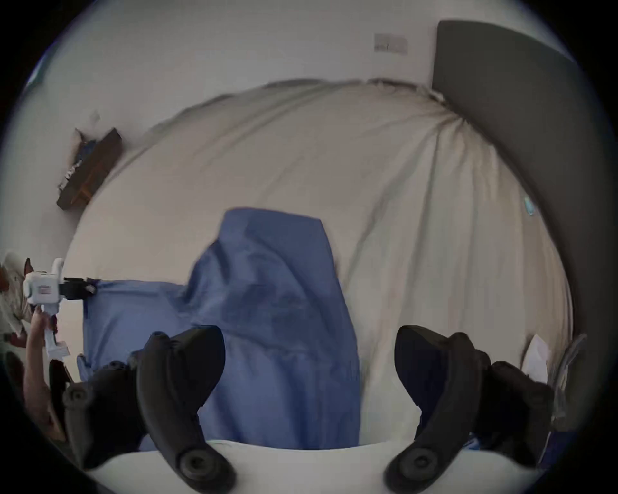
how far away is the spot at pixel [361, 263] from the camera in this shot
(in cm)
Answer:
The depth is 21.8 cm.
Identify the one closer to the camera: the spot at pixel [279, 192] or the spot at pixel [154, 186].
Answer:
I'd say the spot at pixel [279, 192].
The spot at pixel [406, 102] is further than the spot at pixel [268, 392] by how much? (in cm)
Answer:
33.6 cm behind.
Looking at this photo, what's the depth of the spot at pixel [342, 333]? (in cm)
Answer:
18.4 cm.
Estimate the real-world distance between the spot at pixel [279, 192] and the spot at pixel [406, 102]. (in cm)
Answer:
Around 65.7 cm.
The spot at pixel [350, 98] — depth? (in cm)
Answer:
About 50.5 cm from the camera.
